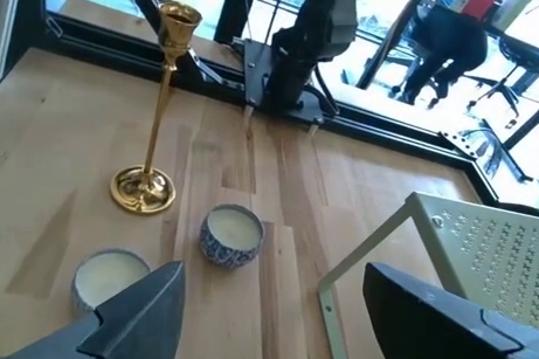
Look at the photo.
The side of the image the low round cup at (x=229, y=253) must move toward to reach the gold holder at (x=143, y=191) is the left.
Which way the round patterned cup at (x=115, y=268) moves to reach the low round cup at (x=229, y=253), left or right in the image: right.
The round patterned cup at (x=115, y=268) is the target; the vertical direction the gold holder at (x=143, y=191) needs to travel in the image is down.
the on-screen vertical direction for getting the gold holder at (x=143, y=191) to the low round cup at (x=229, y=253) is down
